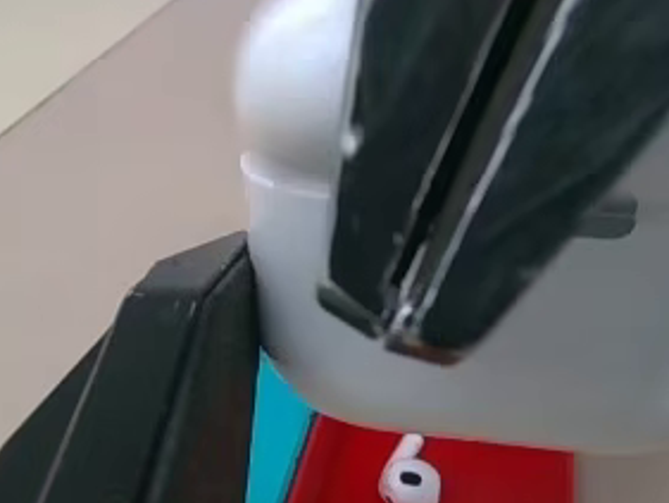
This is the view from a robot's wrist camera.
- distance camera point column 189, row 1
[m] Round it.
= 0.65
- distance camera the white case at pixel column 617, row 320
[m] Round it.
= 0.08
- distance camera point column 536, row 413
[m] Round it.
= 0.09
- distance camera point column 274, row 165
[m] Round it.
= 0.08
